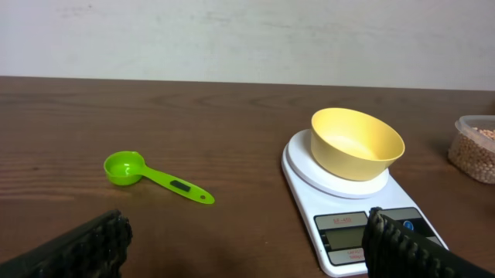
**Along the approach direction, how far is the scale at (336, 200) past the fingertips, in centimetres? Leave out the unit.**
16.8

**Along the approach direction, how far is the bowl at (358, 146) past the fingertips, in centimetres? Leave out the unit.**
25.6

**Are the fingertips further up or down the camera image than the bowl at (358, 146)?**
Down

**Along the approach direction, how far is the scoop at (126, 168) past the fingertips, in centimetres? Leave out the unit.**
20.0

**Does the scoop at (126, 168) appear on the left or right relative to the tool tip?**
left

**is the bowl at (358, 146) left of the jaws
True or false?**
False

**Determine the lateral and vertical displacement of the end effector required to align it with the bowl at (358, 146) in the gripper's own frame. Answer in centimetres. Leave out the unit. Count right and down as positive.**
+16.0, +10.0

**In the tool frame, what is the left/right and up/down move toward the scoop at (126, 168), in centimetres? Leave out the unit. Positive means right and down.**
-15.7, +10.3

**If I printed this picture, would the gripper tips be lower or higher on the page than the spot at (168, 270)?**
Higher

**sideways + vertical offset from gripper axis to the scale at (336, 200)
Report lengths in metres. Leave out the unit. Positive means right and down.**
+0.105, +0.127

